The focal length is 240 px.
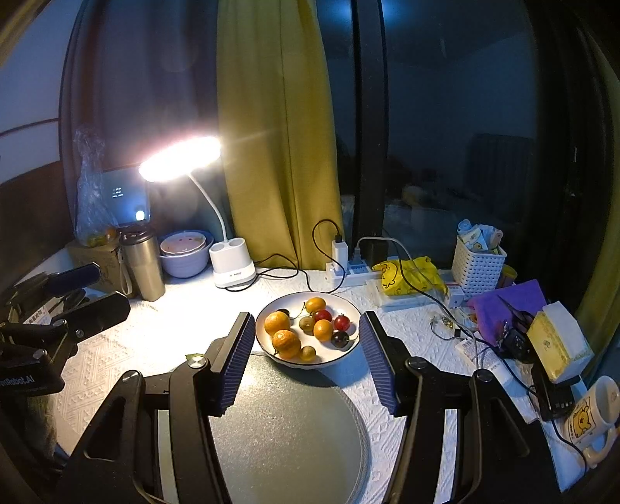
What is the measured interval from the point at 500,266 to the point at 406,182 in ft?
0.981

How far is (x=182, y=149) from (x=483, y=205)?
766mm

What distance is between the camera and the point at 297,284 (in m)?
0.530

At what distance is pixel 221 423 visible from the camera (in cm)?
23.1

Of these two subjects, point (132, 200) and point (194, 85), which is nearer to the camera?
point (194, 85)

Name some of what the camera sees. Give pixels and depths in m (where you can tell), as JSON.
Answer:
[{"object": "cartoon mug", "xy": [597, 415]}, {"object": "power strip", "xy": [352, 269], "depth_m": 0.524}, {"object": "white basket", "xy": [477, 268], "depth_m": 0.388}, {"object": "yellow bag", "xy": [410, 274], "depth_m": 0.424}, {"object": "steel flask", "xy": [142, 266], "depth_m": 0.406}, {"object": "yellow curtain", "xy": [279, 136], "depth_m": 0.429}]

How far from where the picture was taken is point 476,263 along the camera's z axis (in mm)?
384

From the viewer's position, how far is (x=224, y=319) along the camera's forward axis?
1.379 feet

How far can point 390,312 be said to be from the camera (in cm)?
42.6

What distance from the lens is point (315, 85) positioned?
0.350 metres

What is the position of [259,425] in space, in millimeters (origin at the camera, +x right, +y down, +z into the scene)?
(-59, 212, 234)

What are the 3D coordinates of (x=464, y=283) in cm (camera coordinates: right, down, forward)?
(32.5, 6.2, 41.3)

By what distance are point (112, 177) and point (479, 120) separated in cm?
100.8

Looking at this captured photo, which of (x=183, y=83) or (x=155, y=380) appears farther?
(x=183, y=83)

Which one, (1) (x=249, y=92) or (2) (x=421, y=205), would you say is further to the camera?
(2) (x=421, y=205)

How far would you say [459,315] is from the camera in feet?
1.190

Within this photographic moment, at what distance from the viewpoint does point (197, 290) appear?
0.499 meters

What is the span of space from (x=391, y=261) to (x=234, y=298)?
33.6cm
